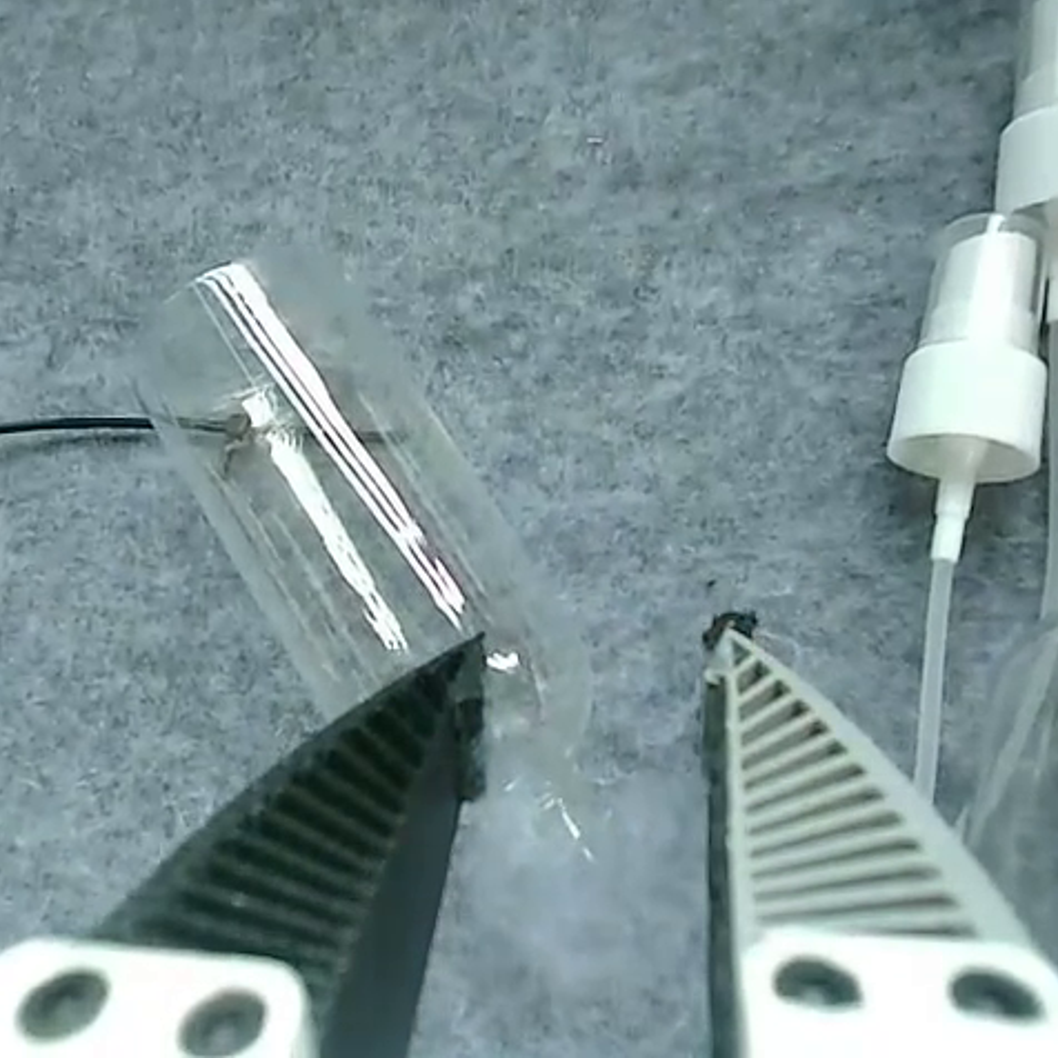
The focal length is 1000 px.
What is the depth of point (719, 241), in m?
0.19
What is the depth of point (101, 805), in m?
0.19
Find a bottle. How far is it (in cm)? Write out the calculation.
Pixel: (374, 552)
Edges: (274, 624), (484, 491)
Size in pixels = √((484 − 274)² + (624 − 491)²) = 249 px
Real size ≈ 4.7 cm
Depth = focal length × real size ÷ size in pixels = 1000 × 4.7 ÷ 249 = 18.9 cm
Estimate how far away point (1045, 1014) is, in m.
0.07
